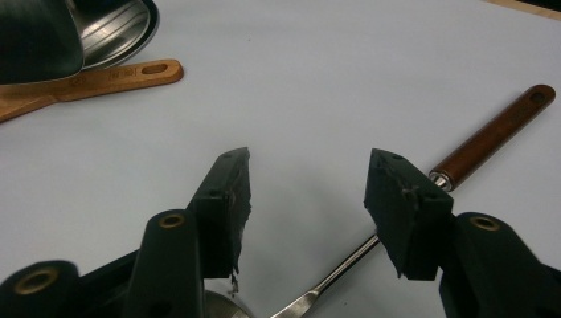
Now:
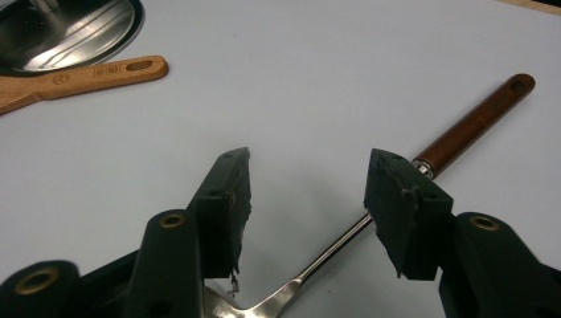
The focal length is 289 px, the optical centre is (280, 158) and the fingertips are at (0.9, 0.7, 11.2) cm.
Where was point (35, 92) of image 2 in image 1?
[52, 93]
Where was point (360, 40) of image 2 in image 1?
[371, 45]
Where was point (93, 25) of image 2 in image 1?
[108, 28]
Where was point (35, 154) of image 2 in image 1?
[50, 155]
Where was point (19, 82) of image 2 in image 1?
[36, 84]
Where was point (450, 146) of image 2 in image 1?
[469, 157]
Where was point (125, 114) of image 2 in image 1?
[139, 118]
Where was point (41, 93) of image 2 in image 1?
[58, 95]
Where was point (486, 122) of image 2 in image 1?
[505, 133]
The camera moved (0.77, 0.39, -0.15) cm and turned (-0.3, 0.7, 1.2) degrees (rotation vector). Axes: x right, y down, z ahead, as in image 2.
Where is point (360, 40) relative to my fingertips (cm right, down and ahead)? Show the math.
Match in image 1: (371, 45)
Lens distortion: small
Corrected for the turn = (371, 45) rotated by (0.3, -0.7, -1.2) degrees = (365, 42)
Disparity in x = 365 − 360 = 5 px, too small to triangulate
Estimated depth ≈ 26.0 cm
Right of the camera = (x − centre x) × depth / focal length = (360 − 280) × 26.0 / 289 = 7.2 cm
Down from the camera = (y − centre y) × depth / focal length = (40 − 158) × 26.0 / 289 = -10.6 cm
From the fingertips = (right, down, depth) − fingertips = (7.2, -10.6, 26.0) − (0.9, 0.7, 11.2) = (6.3, -11.3, 14.8) cm
If I closed now, would that point be between the fingertips? no
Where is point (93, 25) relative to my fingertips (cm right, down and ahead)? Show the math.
Match in image 1: (108, 28)
Lens distortion: small
Corrected for the turn = (108, 28) rotated by (0.3, -0.7, -1.2) degrees = (100, 29)
Disparity in x = 100 − 93 = 7 px, too small to triangulate
Estimated depth ≈ 26.0 cm
Right of the camera ≈ -17.0 cm
Down from the camera ≈ -12.1 cm
From the fingertips = (right, down, depth) − fingertips = (-17.0, -12.1, 26.0) − (0.9, 0.7, 11.2) = (-17.9, -12.8, 14.8) cm
If I closed now, would that point be between the fingertips? no
